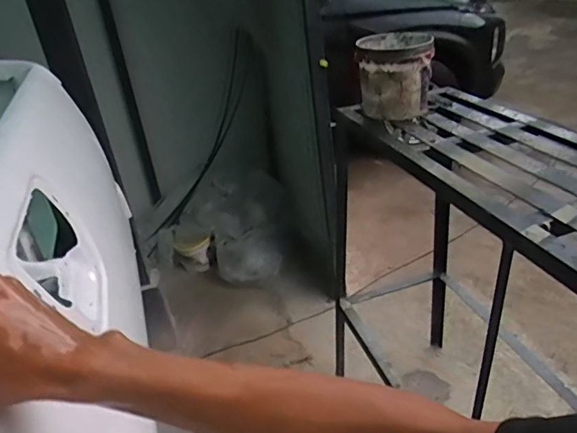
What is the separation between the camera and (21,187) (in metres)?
0.622

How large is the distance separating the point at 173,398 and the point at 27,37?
5.868 feet

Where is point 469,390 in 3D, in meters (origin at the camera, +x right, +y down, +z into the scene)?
(0.736, 0.706, 1.974)

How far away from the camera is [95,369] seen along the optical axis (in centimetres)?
34.2

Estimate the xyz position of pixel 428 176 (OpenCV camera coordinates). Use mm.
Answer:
(291, -84, 1010)

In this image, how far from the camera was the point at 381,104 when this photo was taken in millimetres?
1283

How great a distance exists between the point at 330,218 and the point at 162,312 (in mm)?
885

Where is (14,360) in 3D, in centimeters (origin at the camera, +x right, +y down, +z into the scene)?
(-17.5, 9.2, 33.2)

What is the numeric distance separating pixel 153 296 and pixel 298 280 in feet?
2.499

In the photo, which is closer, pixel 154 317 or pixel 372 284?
pixel 154 317

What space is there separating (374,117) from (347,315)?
2.577ft

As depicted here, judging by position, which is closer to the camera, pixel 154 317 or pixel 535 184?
pixel 535 184

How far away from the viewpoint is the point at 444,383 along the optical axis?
6.595 feet

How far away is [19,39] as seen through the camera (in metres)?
1.815

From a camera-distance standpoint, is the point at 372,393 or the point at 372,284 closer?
the point at 372,393

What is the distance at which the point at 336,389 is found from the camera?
1.157ft

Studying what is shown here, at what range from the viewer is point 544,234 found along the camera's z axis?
2.472 ft

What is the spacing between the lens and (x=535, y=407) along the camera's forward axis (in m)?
1.876

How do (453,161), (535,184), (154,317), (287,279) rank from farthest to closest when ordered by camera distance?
(287,279) → (154,317) → (453,161) → (535,184)

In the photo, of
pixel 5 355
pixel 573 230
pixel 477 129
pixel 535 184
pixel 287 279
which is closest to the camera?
pixel 5 355

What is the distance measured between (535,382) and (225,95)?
6.784 ft

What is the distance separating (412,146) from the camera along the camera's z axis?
1114mm

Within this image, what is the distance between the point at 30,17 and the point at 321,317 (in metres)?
1.728
